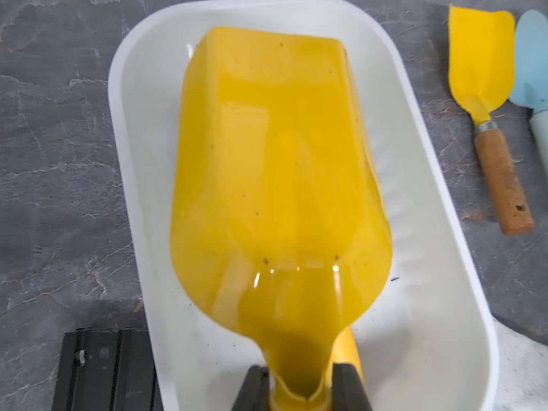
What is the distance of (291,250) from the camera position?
0.083 m

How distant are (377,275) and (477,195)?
0.724 ft

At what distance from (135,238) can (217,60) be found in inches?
3.20

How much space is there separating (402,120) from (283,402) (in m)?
0.164

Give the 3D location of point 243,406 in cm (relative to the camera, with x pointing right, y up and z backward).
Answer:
(-0.7, -4.5, -7.6)

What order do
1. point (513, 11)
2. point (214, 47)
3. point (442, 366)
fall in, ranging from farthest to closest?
point (513, 11) → point (442, 366) → point (214, 47)

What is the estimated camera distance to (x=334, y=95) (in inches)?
4.16

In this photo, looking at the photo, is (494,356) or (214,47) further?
(494,356)

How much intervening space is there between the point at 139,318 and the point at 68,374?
0.041 m

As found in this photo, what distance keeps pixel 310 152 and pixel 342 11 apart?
0.458 ft

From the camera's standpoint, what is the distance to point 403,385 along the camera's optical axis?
0.192m

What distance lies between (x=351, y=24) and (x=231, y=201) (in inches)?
6.36

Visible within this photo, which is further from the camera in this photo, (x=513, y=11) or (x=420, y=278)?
(x=513, y=11)

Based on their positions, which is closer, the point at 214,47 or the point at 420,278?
the point at 214,47

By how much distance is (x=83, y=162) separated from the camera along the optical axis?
0.214 m

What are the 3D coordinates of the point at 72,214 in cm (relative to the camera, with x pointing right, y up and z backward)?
(-12.5, -0.5, -20.6)

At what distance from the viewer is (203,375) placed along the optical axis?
0.625 feet

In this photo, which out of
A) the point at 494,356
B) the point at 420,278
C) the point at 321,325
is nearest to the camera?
the point at 321,325

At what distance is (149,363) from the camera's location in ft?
0.576

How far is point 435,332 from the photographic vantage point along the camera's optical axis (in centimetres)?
18.9

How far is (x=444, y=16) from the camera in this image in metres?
0.292

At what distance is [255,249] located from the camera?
0.270ft

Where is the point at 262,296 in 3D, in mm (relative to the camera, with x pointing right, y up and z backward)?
(-3, -22, -82)
